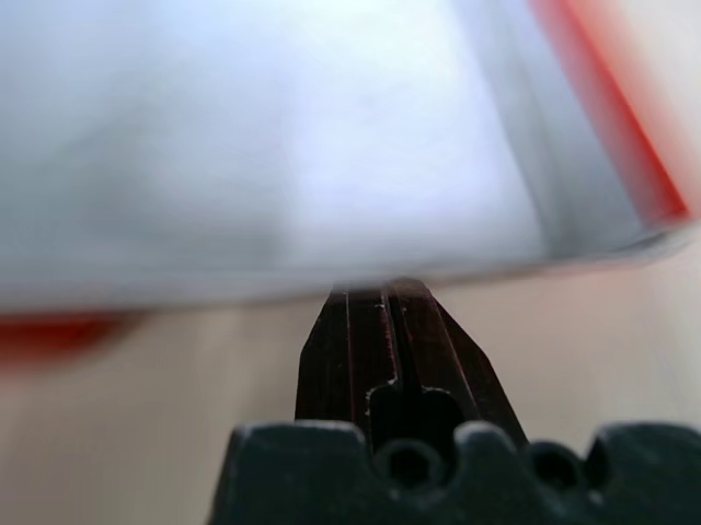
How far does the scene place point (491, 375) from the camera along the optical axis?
0.221ft

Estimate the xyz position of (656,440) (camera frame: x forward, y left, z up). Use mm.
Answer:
(55, -40, -23)

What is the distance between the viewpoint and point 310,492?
1.98 inches

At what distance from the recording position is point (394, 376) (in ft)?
0.209

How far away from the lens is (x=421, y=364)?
0.215 ft

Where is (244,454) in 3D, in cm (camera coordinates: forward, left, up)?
(5.2, 1.2, -2.3)

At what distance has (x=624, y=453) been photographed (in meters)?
0.053

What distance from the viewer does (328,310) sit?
7.4cm

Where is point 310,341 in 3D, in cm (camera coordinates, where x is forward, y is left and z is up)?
(7.1, 0.6, -1.3)

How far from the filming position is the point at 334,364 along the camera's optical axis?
6.4cm

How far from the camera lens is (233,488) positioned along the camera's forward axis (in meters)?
0.049

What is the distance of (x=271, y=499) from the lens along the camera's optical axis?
49 mm

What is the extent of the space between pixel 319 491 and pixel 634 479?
0.037 meters
